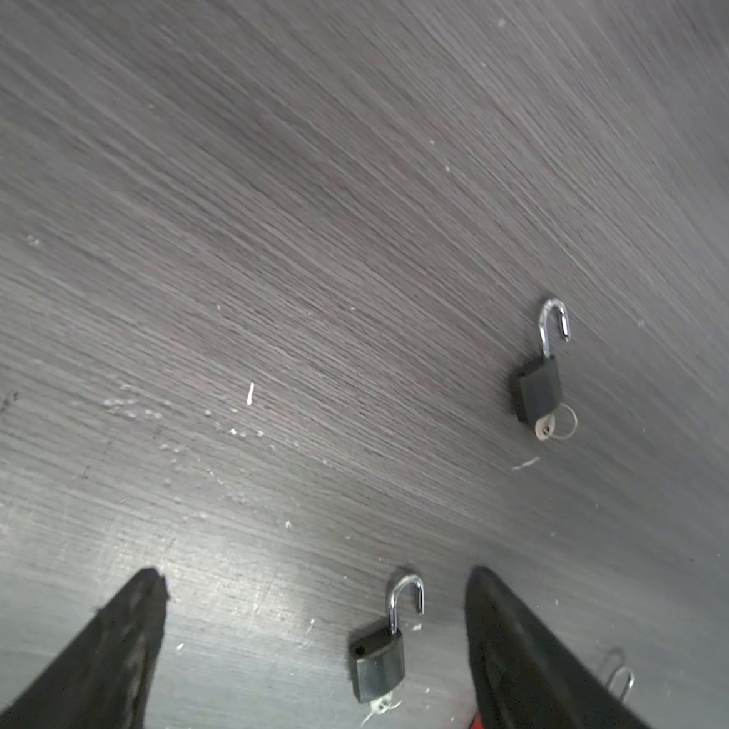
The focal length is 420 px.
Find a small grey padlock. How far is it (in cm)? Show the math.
Pixel: (379, 660)
Edges: (365, 703), (403, 576)
Size in pixels = sqrt((403 - 365)**2 + (703 - 576)**2) = 133 px
Physical size ~ 7.4 cm
Depth = focal length * physical size / size in pixels = 420 * 7.4 / 133 = 23.4 cm
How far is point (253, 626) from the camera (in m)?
0.22
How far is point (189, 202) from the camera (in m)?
0.17
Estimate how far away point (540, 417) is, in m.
0.25
